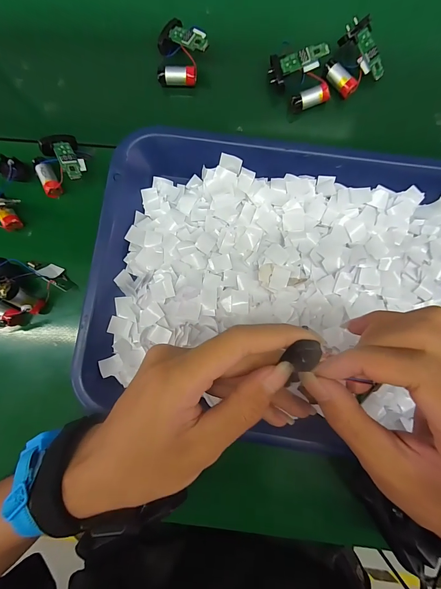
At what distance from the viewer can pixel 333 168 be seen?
0.26 meters

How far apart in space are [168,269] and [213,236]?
0.05 m

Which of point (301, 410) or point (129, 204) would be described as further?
point (129, 204)

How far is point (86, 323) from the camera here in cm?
24.0

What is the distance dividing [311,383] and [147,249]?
0.18m

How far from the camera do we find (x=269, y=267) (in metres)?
0.26

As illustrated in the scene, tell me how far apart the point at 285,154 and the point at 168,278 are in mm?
147

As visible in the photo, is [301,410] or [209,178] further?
[209,178]

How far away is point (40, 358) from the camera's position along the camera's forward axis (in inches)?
10.74

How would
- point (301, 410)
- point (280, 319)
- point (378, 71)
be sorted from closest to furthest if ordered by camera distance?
point (301, 410), point (280, 319), point (378, 71)

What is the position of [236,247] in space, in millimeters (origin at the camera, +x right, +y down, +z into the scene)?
(15, -43, 265)

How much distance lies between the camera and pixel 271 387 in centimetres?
15.0

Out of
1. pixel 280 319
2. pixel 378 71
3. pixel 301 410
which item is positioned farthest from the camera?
pixel 378 71

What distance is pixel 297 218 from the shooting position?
0.27 meters

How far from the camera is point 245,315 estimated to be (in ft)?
0.84

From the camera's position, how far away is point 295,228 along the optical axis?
266 millimetres

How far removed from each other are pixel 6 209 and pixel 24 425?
0.20 meters

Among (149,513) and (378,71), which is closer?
(149,513)

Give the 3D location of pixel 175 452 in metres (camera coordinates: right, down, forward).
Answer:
(-0.022, 0.077, 0.142)

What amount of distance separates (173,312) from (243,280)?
0.07 m

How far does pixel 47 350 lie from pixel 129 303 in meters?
0.09

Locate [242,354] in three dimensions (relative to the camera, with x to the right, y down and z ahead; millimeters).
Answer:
(11, 30, 143)

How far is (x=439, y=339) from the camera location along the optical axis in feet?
0.45
